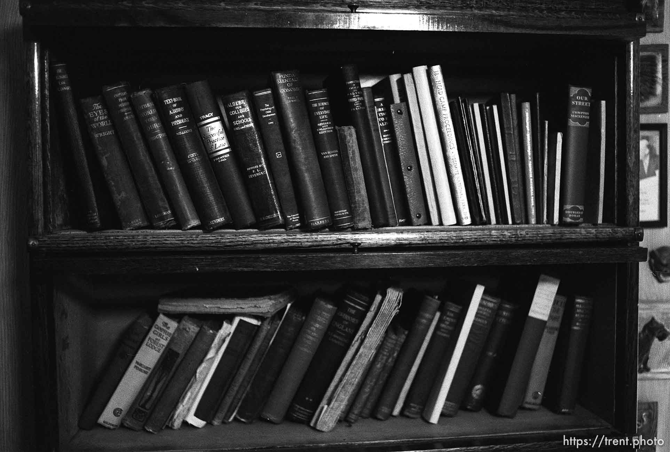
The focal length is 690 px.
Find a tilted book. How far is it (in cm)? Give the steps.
Location: (301, 148)
Endpoints: (283, 72), (320, 228)
Size in pixels = √((320 - 283)² + (228 - 72)²) = 160 px
Real size ≈ 22.0 cm
Depth = focal length × real size / size in pixels = 690 × 22.0 / 160 = 94.9 cm
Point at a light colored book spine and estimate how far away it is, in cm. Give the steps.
Location: (435, 147)
Endpoints: (419, 67), (448, 225)
Size in pixels = √((448 - 419)² + (225 - 67)²) = 161 px
Real size ≈ 22.8 cm
Depth = focal length × real size / size in pixels = 690 × 22.8 / 161 = 97.7 cm
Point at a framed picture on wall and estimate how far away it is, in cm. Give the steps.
Location: (653, 175)
Endpoints: (653, 124), (653, 226)
Size in pixels = 226 - 124 = 102 px
Real size ≈ 17.3 cm
Depth = focal length × real size / size in pixels = 690 × 17.3 / 102 = 117.0 cm
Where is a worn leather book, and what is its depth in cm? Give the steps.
Location: (75, 144)
Endpoints: (56, 61), (95, 228)
Size in pixels = √((95 - 56)² + (228 - 61)²) = 171 px
Real size ≈ 22.9 cm
Depth = focal length × real size / size in pixels = 690 × 22.9 / 171 = 92.4 cm
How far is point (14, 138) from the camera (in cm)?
109.0
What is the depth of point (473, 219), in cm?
100.4
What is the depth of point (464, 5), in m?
0.923
